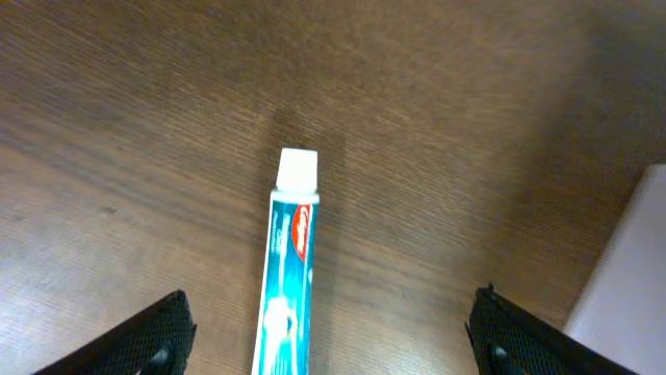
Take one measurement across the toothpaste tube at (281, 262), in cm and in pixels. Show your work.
Actual size ≈ 2.0 cm
Edges: (265, 261), (311, 264)
Size in pixels = √((311 - 265)² + (264 - 261)²) = 46 px
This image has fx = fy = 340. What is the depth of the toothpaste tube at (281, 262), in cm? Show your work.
Depth = focal length × actual size / size in pixels = 340 × 2.0 / 46 = 14.8 cm
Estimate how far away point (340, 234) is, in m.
0.171
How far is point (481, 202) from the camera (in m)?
0.177
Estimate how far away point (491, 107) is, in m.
0.176
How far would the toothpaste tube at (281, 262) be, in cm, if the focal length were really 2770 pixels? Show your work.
Depth = focal length × actual size / size in pixels = 2770 × 2.0 / 46 = 120.4 cm
